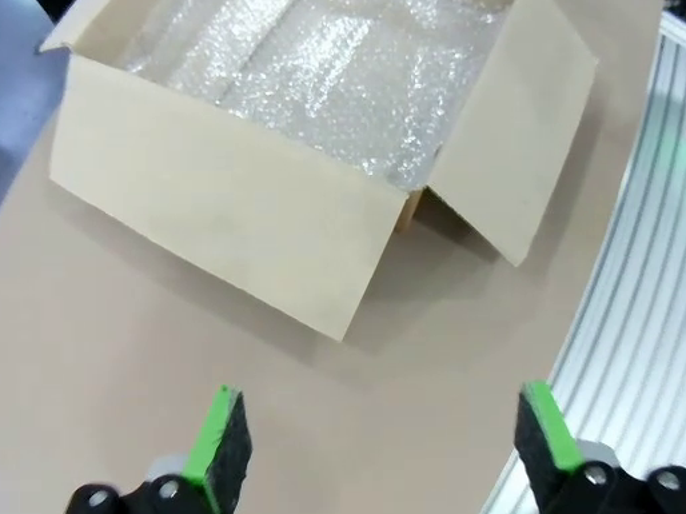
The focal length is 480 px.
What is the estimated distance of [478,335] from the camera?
40.2cm

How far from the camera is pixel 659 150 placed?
58.2 cm

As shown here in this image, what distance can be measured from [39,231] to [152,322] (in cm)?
17.4

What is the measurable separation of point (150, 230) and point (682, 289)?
0.641 meters

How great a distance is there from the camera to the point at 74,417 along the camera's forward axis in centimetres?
40.1

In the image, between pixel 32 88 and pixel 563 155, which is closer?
pixel 563 155

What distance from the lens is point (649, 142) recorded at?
58.5 centimetres

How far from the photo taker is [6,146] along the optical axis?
1.552 m

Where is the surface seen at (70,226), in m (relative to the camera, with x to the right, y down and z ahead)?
(-0.280, -0.032, 0.443)

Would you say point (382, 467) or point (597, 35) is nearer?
point (382, 467)

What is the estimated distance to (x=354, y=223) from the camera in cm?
35.5

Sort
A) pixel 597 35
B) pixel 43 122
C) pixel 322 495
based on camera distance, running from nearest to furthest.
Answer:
pixel 322 495
pixel 597 35
pixel 43 122

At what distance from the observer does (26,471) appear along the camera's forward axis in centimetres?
38.9

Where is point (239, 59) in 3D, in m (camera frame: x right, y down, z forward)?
(-0.107, -0.202, 0.461)

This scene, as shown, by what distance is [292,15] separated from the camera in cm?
47.1

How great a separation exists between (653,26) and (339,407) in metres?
0.574

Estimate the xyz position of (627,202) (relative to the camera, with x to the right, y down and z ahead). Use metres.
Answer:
(0.379, -0.074, 0.566)

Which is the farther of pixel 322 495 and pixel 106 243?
pixel 106 243

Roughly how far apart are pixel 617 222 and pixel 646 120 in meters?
0.182

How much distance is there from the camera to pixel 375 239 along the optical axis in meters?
0.353

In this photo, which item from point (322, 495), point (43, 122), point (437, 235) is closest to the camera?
point (322, 495)

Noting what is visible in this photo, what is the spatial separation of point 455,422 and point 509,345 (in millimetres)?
81

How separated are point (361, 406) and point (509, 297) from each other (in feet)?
0.524
